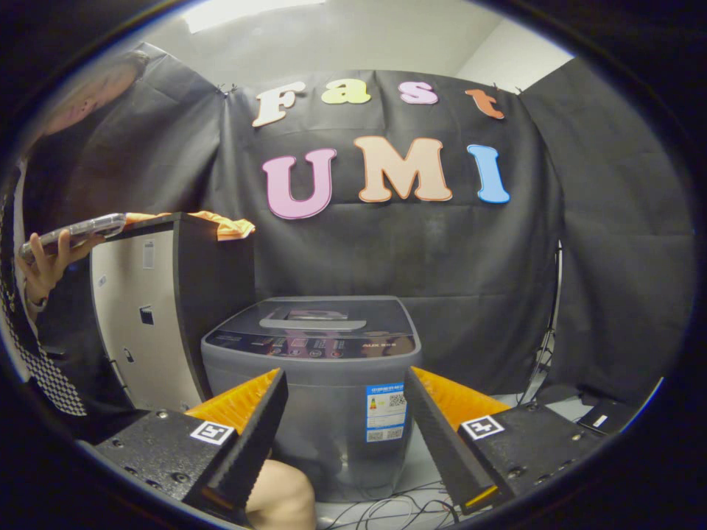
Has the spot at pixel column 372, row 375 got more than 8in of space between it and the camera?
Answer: yes
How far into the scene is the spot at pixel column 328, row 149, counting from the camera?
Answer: Looks like 0.864m.
